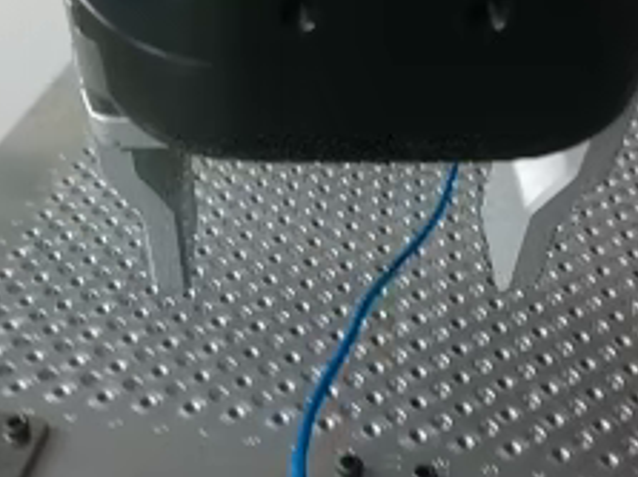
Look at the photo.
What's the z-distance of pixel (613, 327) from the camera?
Roughly 44.9 centimeters.
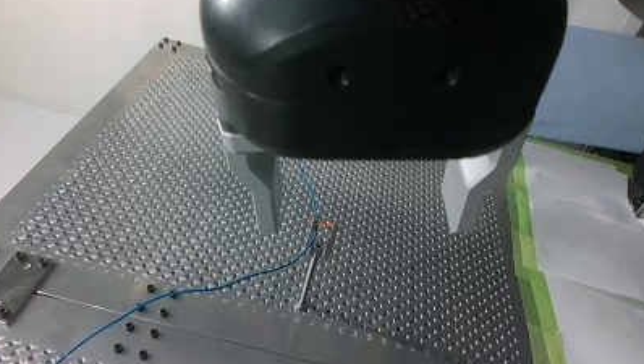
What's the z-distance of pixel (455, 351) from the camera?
Roughly 66.4 centimeters.
